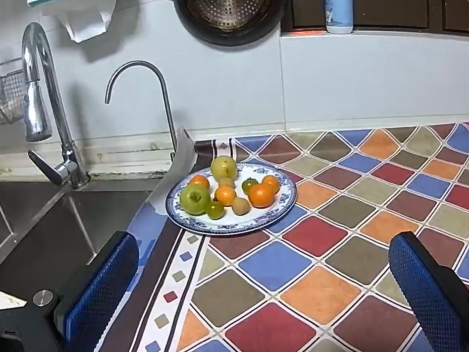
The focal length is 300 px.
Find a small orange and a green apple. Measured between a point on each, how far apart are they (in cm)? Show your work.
Small orange: pixel (224, 194), depth ≈ 47.4 cm
Green apple: pixel (193, 198), depth ≈ 45.2 cm
Difference in the image plane ≈ 4.4 cm
Depth difference = 47.4 - 45.2 = 2.2 cm
Straight-line distance = √(difference in the image plane² + depth difference²) = √(4.4² + 2.2²) = 4.9 cm
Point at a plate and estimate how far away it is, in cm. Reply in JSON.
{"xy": [257, 218], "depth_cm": 43.9}
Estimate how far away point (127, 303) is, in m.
0.303
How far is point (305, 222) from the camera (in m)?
0.431
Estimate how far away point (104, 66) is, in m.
0.613
